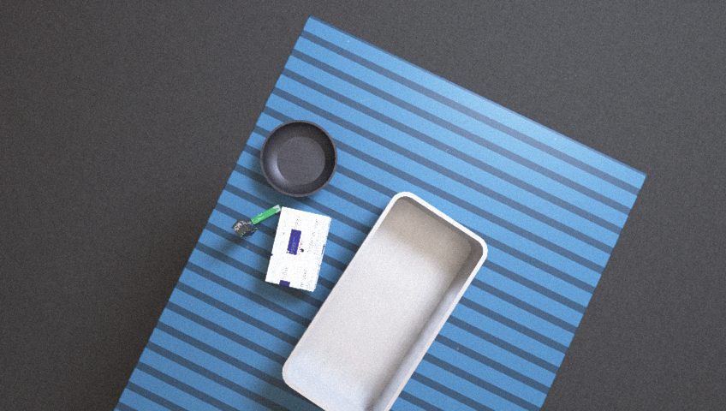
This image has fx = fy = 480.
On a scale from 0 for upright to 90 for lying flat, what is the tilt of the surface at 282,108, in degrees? 90
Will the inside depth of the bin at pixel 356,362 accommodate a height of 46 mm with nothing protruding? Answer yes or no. yes
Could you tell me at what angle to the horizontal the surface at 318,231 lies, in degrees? 0
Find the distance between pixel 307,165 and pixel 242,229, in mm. 153
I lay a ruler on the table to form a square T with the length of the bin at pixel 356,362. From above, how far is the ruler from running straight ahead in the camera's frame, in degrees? 57
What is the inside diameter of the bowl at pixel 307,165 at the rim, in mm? 117
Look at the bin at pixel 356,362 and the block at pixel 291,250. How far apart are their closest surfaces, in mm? 24
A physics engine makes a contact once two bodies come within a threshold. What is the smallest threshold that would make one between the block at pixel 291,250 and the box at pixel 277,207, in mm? 6
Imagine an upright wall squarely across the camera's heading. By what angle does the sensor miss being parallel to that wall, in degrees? 87
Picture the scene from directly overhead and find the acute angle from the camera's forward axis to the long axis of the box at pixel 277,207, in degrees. 62
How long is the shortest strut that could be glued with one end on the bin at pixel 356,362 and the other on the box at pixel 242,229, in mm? 158
